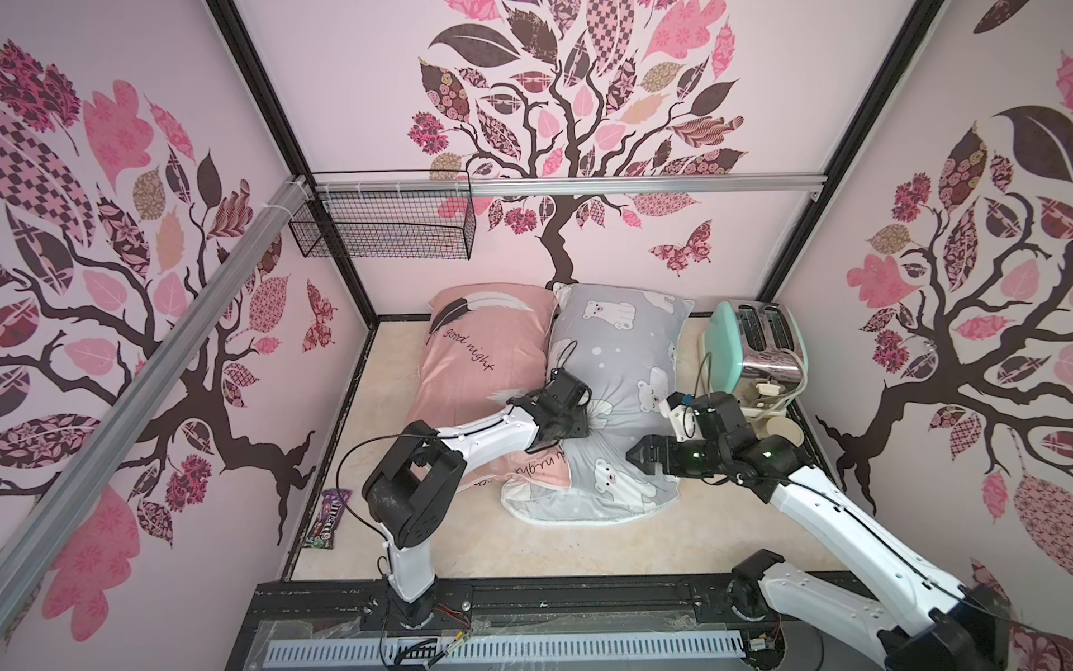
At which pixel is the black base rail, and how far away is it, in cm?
(467, 606), 74.3 cm
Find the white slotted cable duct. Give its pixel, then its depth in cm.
(463, 647), 71.3 cm
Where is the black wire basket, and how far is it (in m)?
(421, 226), 0.819 m
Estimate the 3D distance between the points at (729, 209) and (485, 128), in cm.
63.7
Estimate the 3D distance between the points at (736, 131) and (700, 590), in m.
0.94
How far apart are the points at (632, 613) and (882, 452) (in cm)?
60.1
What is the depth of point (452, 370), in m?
0.94
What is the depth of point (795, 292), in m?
1.13
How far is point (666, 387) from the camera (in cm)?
93.2
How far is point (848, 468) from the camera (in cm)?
91.8
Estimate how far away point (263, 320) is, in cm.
80.9
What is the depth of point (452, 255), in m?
0.90
